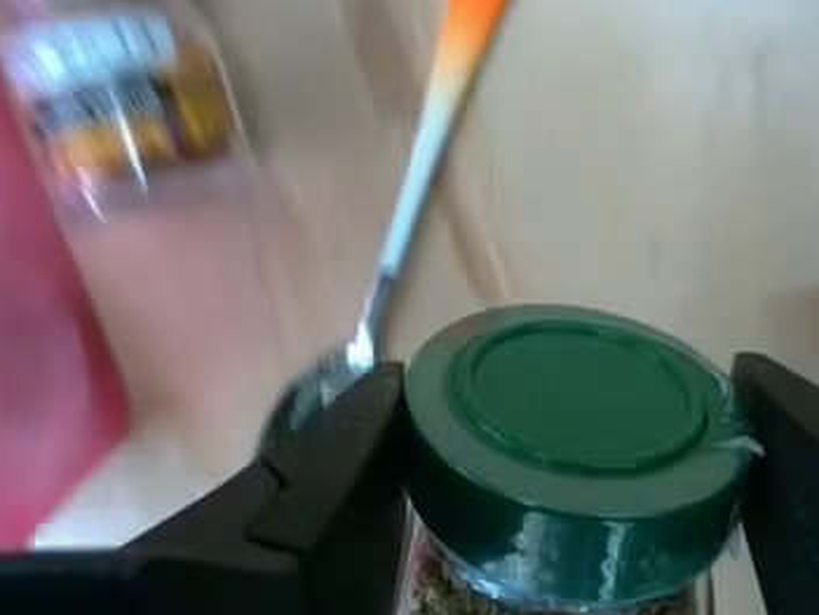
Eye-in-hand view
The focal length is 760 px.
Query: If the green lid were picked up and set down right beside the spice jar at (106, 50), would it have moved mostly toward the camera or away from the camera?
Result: away from the camera
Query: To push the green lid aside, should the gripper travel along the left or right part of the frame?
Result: right
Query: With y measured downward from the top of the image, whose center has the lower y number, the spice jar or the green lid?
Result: the spice jar
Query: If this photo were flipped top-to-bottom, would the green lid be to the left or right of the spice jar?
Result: right
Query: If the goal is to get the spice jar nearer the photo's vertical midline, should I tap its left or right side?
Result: left
